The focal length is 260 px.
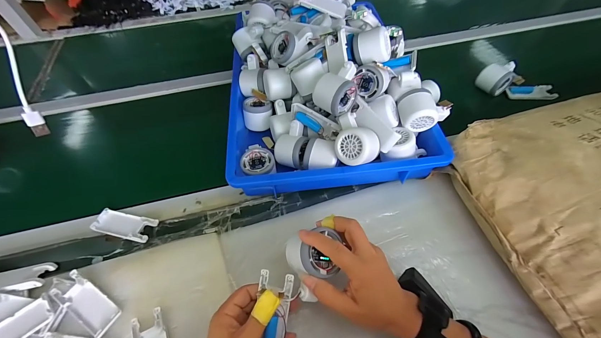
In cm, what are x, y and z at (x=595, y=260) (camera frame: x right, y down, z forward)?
(33.4, 10.4, 29.7)

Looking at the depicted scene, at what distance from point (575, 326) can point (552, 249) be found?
0.09 m

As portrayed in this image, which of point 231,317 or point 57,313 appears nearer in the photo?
point 231,317

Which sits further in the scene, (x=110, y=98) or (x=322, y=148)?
(x=110, y=98)

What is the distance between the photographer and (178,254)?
1.335ft

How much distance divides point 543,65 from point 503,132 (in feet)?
4.34

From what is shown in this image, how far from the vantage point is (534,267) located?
1.117 ft

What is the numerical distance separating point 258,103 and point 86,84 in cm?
68.9

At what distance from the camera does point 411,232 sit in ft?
1.39

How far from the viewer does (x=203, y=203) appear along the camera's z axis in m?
0.47

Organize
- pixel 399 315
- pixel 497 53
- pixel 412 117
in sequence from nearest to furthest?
pixel 399 315 < pixel 412 117 < pixel 497 53

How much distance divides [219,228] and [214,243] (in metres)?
0.03

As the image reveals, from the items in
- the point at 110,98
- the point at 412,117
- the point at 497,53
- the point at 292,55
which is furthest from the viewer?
the point at 497,53

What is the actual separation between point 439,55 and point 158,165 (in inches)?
73.69

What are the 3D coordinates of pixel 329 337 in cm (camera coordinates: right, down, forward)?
(3.9, 22.5, 35.3)

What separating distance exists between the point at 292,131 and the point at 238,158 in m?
0.11

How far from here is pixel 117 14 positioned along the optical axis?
83.7cm

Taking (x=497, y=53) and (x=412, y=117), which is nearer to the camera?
(x=412, y=117)

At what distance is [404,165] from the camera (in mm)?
425

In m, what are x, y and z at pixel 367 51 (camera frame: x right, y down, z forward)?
(0.114, -0.201, 0.449)

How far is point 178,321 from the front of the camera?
356mm

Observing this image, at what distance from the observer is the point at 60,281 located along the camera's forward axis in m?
0.38

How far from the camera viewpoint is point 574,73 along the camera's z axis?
44.51 inches
